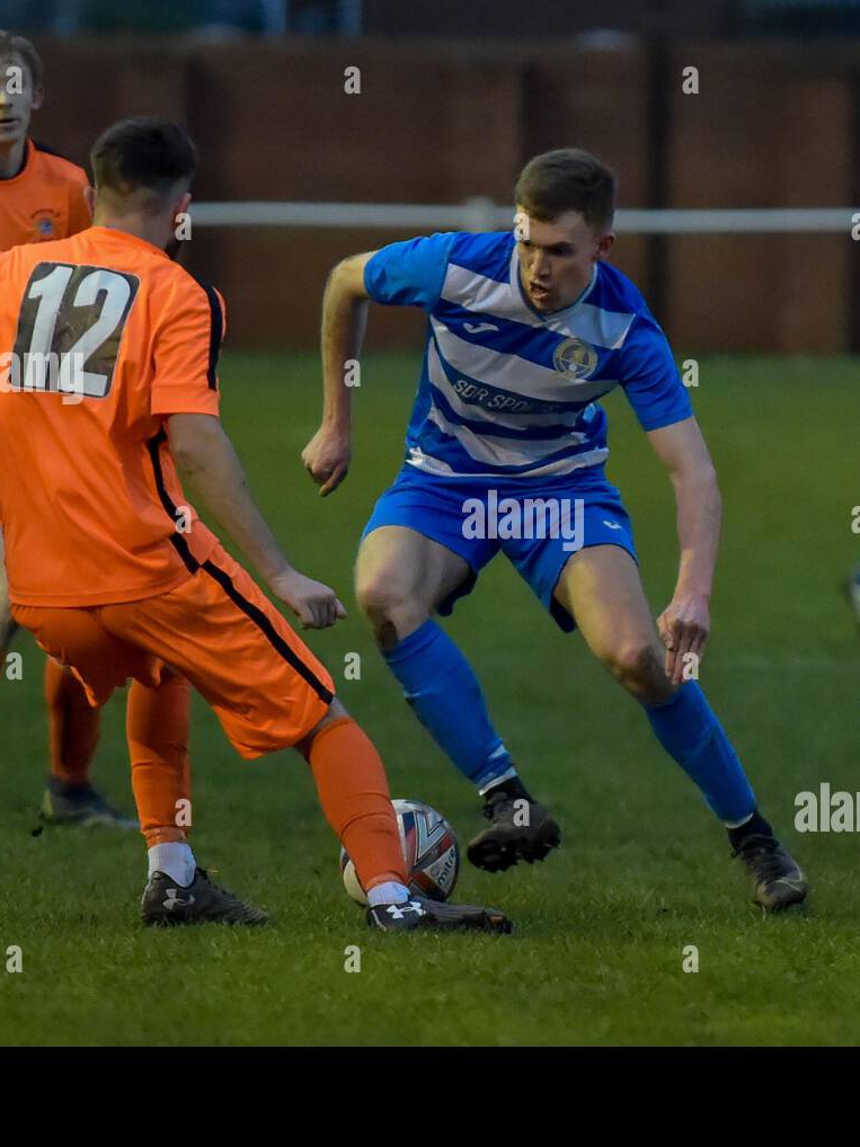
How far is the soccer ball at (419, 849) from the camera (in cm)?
1181.2
